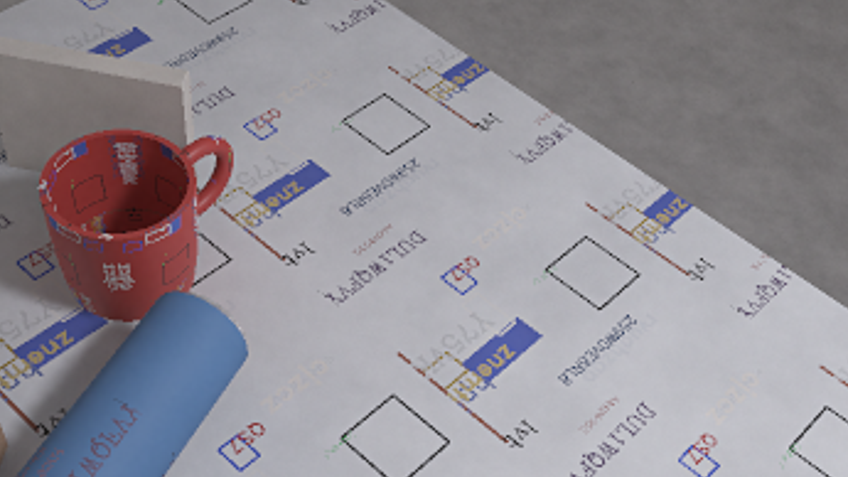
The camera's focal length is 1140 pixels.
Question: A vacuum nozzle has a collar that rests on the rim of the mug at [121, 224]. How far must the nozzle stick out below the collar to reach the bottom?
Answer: 66 millimetres

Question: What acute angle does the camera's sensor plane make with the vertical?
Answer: 47 deg

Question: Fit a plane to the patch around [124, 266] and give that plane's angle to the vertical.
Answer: 2 deg

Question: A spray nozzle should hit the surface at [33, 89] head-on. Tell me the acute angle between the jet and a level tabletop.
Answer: 0 deg

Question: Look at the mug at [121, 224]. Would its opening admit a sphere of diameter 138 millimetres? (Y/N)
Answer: N

